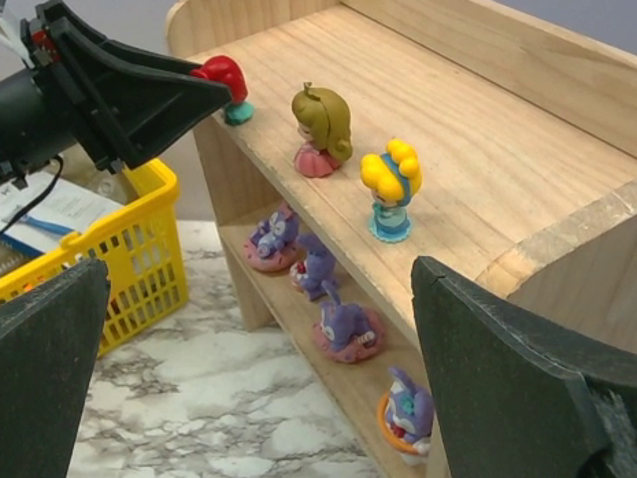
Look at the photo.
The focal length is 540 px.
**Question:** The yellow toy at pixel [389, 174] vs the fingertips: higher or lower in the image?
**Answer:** higher

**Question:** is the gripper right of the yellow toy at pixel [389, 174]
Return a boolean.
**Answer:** false

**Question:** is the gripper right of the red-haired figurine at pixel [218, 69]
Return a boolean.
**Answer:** true

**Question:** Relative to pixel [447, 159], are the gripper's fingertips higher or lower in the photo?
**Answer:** lower

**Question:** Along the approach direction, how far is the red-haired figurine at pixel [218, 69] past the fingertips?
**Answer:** roughly 23.0 cm

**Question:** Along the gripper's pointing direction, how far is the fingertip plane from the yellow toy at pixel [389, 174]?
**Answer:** roughly 10.3 cm

